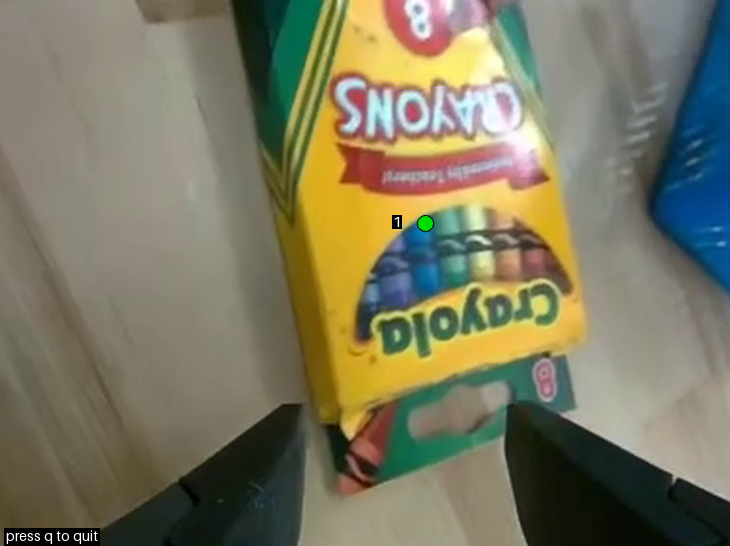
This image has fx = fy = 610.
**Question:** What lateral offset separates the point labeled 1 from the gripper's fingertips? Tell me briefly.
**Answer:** Looks like 0.1 inches to the right.

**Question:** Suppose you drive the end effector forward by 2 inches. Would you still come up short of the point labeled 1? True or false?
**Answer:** False.

